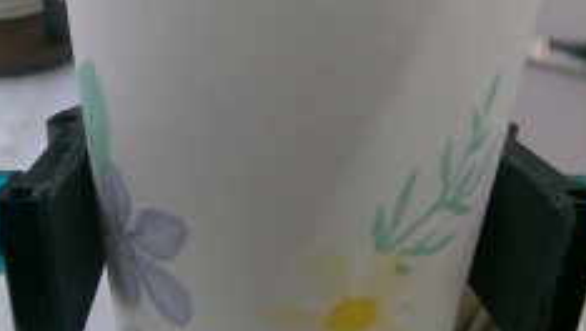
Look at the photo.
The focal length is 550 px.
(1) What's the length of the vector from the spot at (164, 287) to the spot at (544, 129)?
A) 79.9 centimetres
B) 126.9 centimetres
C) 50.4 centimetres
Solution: B
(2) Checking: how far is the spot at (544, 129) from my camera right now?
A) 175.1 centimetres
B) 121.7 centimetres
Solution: B
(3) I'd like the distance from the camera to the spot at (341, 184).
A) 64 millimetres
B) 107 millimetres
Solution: A
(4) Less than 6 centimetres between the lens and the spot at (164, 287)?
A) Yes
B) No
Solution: B
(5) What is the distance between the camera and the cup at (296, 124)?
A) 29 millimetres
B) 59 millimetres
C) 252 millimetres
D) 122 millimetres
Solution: B
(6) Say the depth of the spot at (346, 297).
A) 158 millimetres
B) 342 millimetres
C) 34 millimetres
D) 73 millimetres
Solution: D
